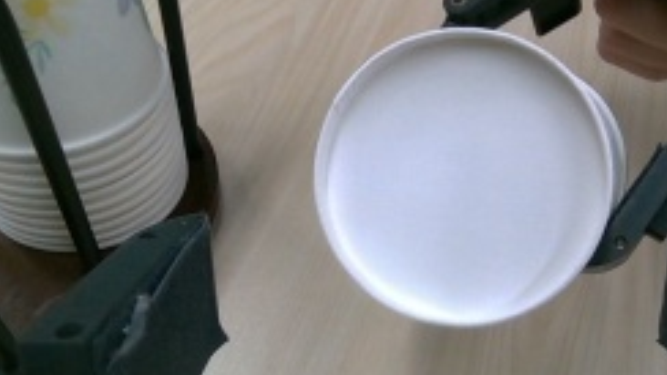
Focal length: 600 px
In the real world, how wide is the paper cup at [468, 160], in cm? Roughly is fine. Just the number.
5
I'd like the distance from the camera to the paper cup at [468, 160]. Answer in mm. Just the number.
108
